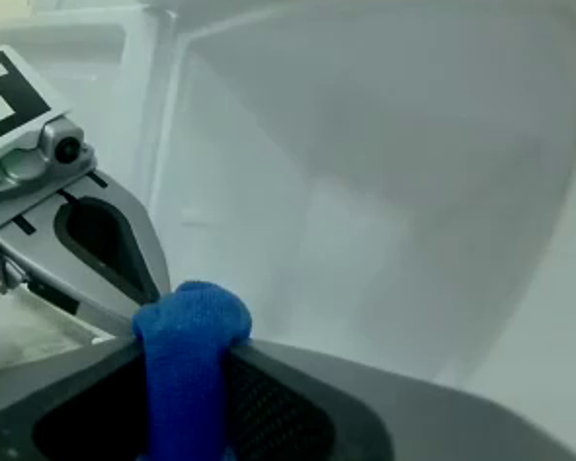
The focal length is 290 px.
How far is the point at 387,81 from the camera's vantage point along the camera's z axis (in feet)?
0.807

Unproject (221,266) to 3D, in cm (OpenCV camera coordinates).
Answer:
(-6.7, 3.8, 30.1)

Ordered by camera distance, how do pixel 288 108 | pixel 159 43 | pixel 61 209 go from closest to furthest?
pixel 61 209 < pixel 159 43 < pixel 288 108

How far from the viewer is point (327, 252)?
32.1 centimetres

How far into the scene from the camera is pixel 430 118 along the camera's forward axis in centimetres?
23.6

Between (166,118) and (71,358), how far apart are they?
0.641 ft

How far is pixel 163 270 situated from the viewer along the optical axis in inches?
6.55

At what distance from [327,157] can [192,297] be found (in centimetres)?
23.8

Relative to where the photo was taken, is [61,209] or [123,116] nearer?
[61,209]

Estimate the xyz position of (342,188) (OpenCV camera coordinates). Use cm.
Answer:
(5.5, -4.1, 30.4)

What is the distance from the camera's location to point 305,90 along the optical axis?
267 millimetres

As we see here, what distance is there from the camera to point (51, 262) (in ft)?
0.377

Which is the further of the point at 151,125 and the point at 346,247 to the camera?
the point at 346,247

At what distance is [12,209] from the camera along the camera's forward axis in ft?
0.351

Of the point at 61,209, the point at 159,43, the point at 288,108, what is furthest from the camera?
the point at 288,108

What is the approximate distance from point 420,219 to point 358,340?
12.6 cm

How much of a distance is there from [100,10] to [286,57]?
0.173m

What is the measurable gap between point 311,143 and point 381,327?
0.186 meters

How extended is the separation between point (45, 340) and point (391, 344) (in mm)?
395

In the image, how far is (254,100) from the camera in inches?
9.77

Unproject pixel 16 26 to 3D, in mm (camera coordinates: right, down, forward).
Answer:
(-279, -228, 182)

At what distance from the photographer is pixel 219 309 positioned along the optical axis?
101 millimetres
